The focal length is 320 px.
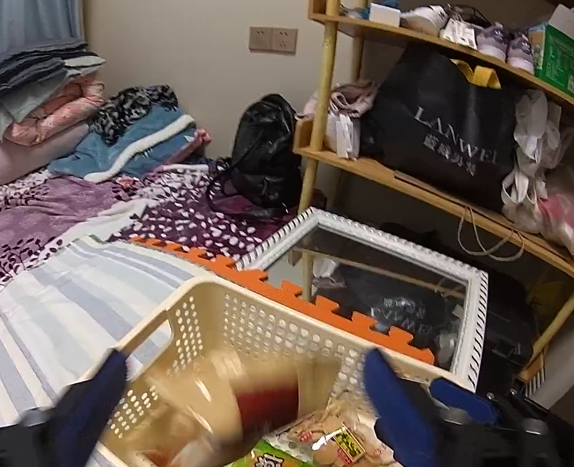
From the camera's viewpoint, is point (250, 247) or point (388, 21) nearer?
point (388, 21)

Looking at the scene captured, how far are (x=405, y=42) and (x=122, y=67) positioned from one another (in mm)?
1246

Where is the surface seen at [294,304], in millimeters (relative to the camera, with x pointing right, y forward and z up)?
(12, 429, -97)

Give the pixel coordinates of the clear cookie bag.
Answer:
(344, 459)

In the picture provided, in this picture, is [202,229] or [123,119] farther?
[123,119]

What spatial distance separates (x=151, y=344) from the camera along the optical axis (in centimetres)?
26.6

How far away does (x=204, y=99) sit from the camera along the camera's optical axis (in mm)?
1110

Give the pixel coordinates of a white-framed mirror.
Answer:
(375, 248)

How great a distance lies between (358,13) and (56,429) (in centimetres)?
76.2

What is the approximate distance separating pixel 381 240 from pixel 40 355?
61.3 centimetres

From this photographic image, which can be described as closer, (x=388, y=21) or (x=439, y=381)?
(x=439, y=381)

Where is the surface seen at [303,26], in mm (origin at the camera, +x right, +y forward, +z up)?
(72, 829, 640)

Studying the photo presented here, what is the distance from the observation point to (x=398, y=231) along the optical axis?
2.917 ft

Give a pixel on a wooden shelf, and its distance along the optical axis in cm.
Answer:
(432,193), 59.8 cm

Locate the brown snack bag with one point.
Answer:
[226, 417]

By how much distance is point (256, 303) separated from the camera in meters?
0.285

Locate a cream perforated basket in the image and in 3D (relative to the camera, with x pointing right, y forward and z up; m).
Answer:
(246, 299), at (-0.037, 0.291, -0.062)

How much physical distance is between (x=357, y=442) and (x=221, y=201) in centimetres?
74.9

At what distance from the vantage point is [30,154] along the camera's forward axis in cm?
90.2

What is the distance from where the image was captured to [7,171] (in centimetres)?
84.9

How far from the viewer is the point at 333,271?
0.535 meters

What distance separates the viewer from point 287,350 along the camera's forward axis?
0.290 meters
